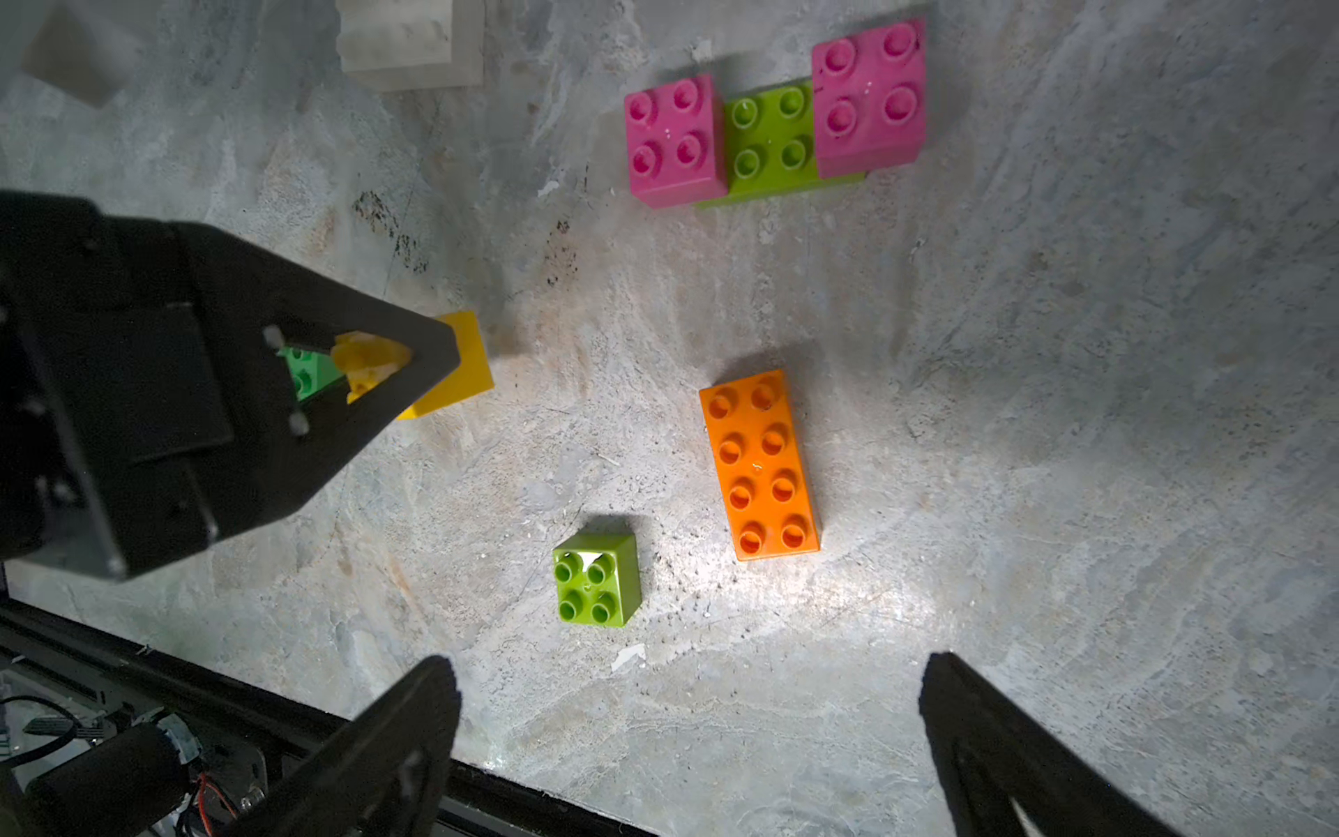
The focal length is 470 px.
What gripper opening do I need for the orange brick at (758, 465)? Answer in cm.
3.2

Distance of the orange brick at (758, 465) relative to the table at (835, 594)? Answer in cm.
6.3

